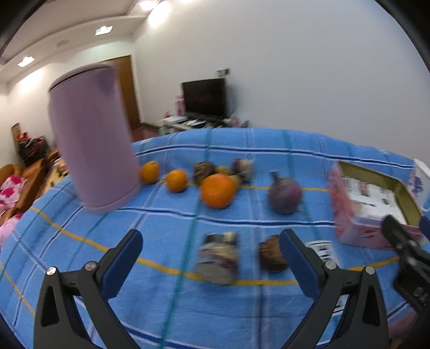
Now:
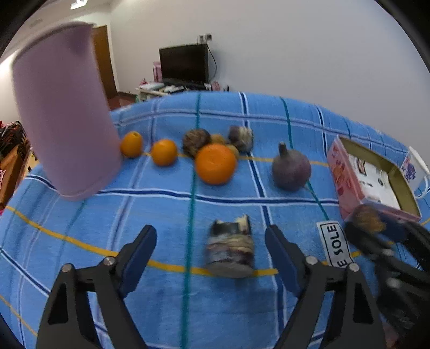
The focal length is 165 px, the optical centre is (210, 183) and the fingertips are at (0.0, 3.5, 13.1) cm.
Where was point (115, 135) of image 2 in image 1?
[137, 163]
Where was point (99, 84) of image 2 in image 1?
[123, 119]
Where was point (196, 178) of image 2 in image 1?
[201, 202]
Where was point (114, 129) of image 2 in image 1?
[136, 158]
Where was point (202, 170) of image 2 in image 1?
[205, 195]
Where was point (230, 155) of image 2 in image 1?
[228, 182]
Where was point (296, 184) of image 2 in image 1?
[287, 207]
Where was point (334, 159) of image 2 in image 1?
[331, 183]
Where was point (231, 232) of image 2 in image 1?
[217, 241]
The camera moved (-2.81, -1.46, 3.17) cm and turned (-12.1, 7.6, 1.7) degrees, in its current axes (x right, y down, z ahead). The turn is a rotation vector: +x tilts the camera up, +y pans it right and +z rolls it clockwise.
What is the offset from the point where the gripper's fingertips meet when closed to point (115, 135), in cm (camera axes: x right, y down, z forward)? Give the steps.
Match in image 1: (137, 163)
Lens distortion: too large to triangulate
Estimated depth ≈ 21.1 cm
Right of the camera ≈ -14.2 cm
Down from the camera ≈ -7.3 cm
Offset = (right, down, depth) − fingertips = (-14.2, -7.3, 21.1) − (0.0, 3.5, 13.1) = (-14.2, -10.8, 8.0) cm
Would the fingertips close on that exact spot? no
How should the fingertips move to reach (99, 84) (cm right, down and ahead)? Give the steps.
Match in image 1: (123, 119)
Lens distortion: too large to triangulate
Estimated depth ≈ 15.1 cm
Right of the camera ≈ -14.6 cm
Down from the camera ≈ -13.2 cm
Offset = (right, down, depth) − fingertips = (-14.6, -13.2, 15.1) − (0.0, 3.5, 13.1) = (-14.6, -16.7, 2.0) cm
Would the fingertips close on that exact spot? no
